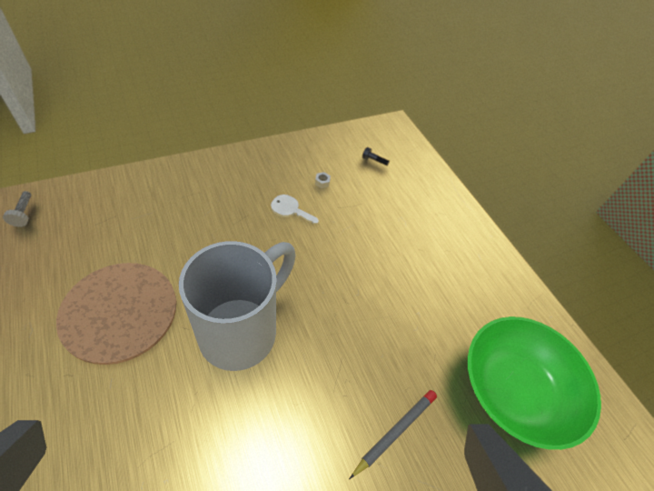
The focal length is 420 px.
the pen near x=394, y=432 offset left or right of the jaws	right by 0.072 m
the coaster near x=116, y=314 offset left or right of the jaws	left by 0.158 m
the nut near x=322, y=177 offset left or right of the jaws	right by 0.021 m
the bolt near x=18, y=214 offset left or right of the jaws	left by 0.267 m
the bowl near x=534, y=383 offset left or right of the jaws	right by 0.200 m
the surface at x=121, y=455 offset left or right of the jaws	left by 0.128 m
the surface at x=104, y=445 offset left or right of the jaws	left by 0.141 m
